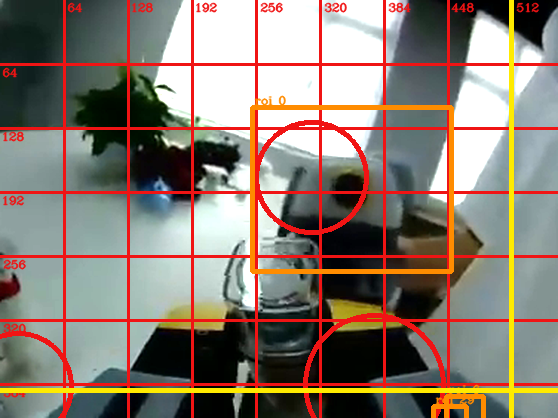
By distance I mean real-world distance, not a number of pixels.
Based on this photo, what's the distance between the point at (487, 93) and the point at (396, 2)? Around 1.06 metres, point to point.
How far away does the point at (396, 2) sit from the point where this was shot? 1.95 metres from the camera.
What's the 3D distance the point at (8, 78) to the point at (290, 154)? Looks like 2.89 metres.
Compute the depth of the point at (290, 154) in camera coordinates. The depth is 2.29 metres.
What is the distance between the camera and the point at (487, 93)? 2.05 metres, roughly.
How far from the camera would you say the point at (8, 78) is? The camera is 2.03 metres from the point at (8, 78).
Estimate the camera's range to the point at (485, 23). 1.87 metres from the camera.
